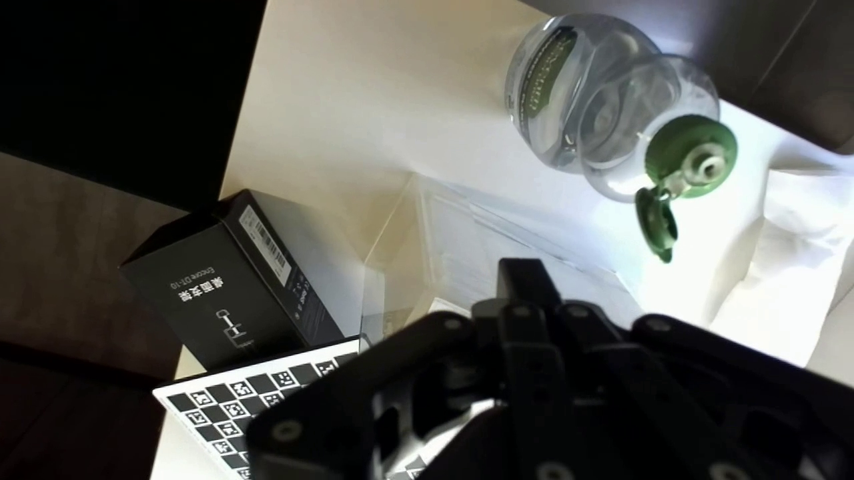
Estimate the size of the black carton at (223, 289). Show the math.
Actual span ≈ 12.6 cm
Endpoints: (178, 220), (267, 356)
Apparent span = √((267 − 178)² + (356 − 220)²) = 163 px
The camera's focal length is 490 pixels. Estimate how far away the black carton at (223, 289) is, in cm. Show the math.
Distance from the camera = focal length × actual span / apparent span = 490 × 12.6 / 163 = 37.9 cm
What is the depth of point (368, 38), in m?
0.353
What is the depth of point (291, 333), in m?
0.380
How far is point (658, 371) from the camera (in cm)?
9.6
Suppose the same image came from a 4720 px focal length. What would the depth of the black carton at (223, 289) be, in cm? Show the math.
Distance from the camera = focal length × actual span / apparent span = 4720 × 12.6 / 163 = 364.9 cm
